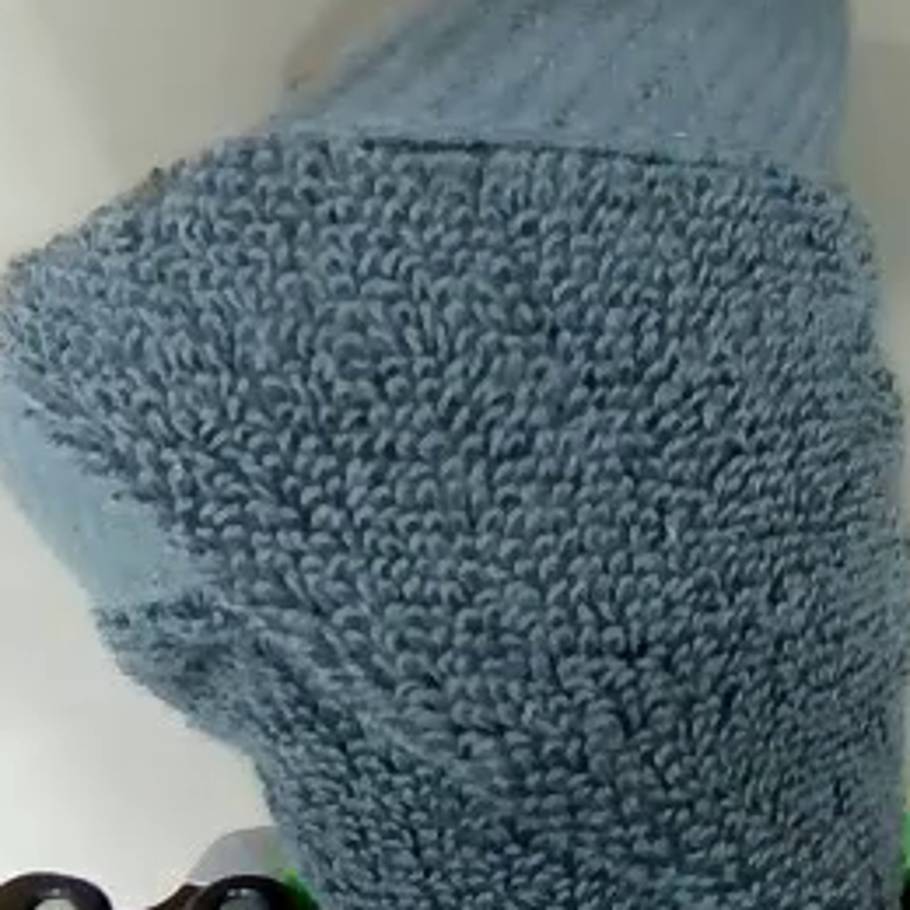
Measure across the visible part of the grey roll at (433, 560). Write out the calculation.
Actual span: about 6.4 cm
Opposite edges: (92, 605), (901, 499)
Span in the image = sqrt((901 - 92)^2 + (605 - 499)^2) = 816 px
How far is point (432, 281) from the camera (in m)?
0.087
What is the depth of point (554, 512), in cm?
8.7
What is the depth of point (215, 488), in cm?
8.6
